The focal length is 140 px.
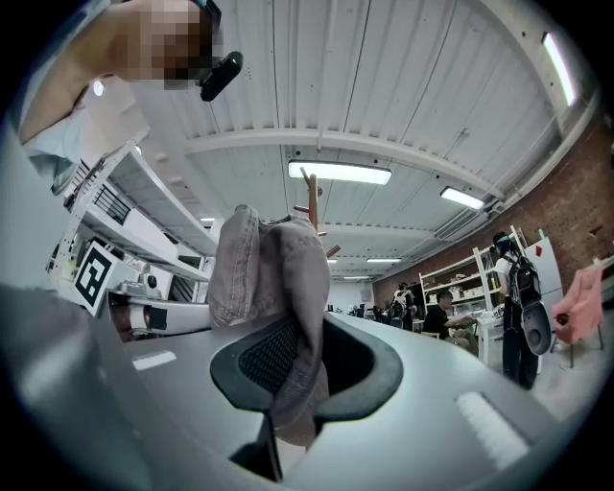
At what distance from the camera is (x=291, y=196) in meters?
2.494

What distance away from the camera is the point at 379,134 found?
55.12 inches

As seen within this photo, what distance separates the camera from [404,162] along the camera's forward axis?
1.691m

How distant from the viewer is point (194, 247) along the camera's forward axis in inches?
75.83

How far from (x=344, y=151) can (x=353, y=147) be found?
0.284m

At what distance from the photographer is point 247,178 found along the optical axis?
2118 millimetres

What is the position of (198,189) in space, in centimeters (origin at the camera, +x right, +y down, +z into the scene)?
(-177.8, -85.4, 195.5)

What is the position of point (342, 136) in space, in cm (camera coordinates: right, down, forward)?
(38.9, -116.4, 137.5)

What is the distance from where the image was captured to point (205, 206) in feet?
7.586

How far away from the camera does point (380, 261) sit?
176.76 inches

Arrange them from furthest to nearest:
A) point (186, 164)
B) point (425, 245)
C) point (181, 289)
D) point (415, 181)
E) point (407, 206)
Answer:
1. point (181, 289)
2. point (425, 245)
3. point (407, 206)
4. point (415, 181)
5. point (186, 164)

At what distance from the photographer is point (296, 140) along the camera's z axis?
53.98 inches

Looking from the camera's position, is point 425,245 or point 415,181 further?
point 425,245

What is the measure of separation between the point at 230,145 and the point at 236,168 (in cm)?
57.2

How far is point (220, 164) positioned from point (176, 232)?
3.802 ft

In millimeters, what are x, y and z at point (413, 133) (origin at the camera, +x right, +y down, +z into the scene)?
(1295, -1321, 1286)

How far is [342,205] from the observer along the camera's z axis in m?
2.684

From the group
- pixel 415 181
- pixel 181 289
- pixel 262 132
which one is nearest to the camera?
pixel 262 132

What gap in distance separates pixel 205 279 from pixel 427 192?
3.836m

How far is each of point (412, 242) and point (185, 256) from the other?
281.87 inches

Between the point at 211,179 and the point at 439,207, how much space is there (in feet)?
14.817

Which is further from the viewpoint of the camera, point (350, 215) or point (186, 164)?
point (350, 215)

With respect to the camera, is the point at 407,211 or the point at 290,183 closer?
the point at 290,183
